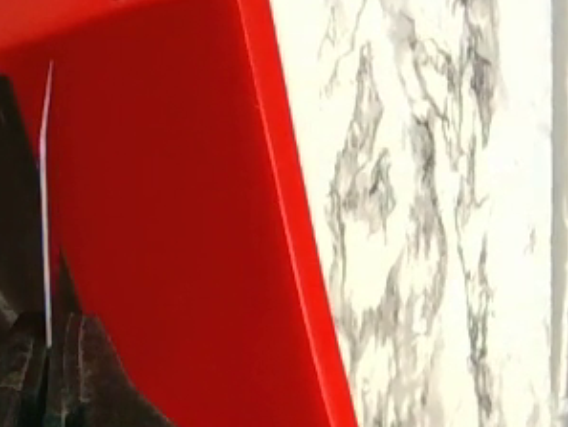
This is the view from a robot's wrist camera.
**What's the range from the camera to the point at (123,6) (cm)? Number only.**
12.6

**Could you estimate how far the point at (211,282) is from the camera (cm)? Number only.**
17.5

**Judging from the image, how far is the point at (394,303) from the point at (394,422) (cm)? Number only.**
4.8

